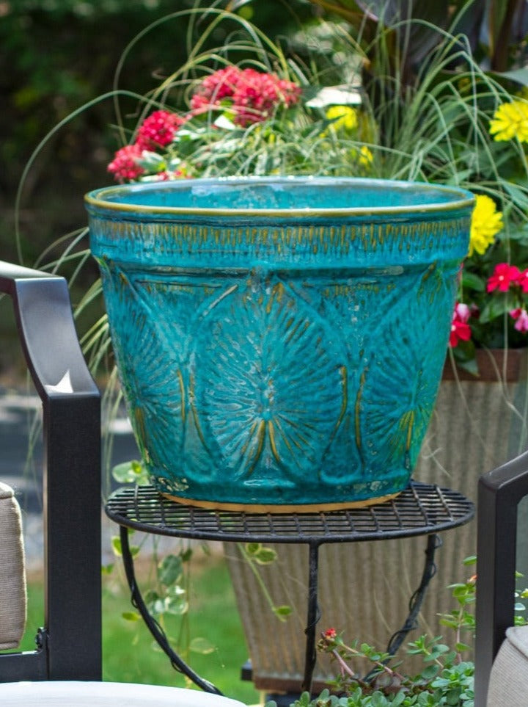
Does a 76 cm opening suffice to grasp the turquoise ceramic planter at (280, 330) across its width?
(A) No
(B) Yes
Answer: (B)
What's the overall length of the yellow flower at (484, 225)?
(A) 2 cm
(B) 3 cm
(C) 6 cm
(D) 5 cm
Answer: (C)
How long is the wire mesh tabletop at (293, 526)?
(A) 14 cm
(B) 56 cm
(C) 35 cm
(D) 23 cm
Answer: (C)
The pot base at (281, 508): how long?
(A) 66 cm
(B) 14 cm
(C) 39 cm
(D) 23 cm
Answer: (D)
